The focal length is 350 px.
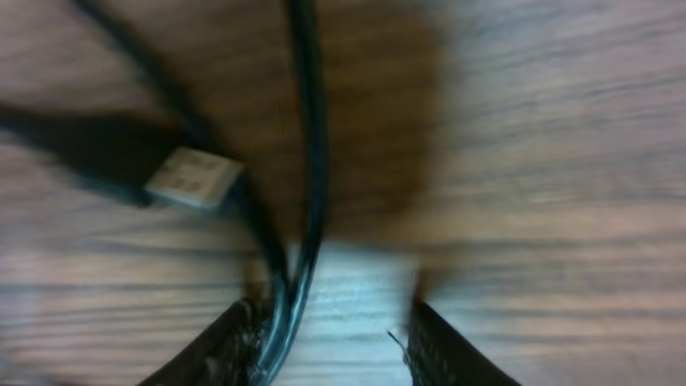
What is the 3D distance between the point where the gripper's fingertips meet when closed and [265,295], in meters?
0.021

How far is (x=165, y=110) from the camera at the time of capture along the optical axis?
7.7 centimetres

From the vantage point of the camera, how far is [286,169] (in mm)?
81

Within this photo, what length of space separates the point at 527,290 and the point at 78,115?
0.389 ft

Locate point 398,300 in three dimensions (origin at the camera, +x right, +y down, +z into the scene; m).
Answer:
(0.016, 0.030, 0.096)

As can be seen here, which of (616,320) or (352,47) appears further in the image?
(616,320)

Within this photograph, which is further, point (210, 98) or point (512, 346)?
point (512, 346)

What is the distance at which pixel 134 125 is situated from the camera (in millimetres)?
78

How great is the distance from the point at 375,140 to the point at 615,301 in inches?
3.13

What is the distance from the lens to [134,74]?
74 mm

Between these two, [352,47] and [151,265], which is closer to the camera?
[352,47]

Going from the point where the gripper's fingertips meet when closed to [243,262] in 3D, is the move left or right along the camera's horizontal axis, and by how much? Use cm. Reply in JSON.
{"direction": "left", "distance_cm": 2.5}

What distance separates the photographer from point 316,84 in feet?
0.241

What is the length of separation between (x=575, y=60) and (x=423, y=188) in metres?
0.040

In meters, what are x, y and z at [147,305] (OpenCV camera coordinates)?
(-0.056, 0.033, 0.100)

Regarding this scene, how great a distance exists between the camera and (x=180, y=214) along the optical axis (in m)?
0.087

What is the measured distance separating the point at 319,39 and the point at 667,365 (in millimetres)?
132

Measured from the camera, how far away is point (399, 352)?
0.339 ft

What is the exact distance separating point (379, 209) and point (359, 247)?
0.012m

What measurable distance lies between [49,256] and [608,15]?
0.143 m

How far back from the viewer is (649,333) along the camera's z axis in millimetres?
97

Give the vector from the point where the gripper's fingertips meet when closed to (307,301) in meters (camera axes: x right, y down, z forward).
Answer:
(-0.009, -0.004, 0.002)

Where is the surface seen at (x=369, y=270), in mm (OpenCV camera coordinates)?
(8, 21, 92)

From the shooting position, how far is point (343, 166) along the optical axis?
0.081m

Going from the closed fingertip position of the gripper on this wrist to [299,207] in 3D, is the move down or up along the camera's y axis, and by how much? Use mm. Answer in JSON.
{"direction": "up", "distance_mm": 31}
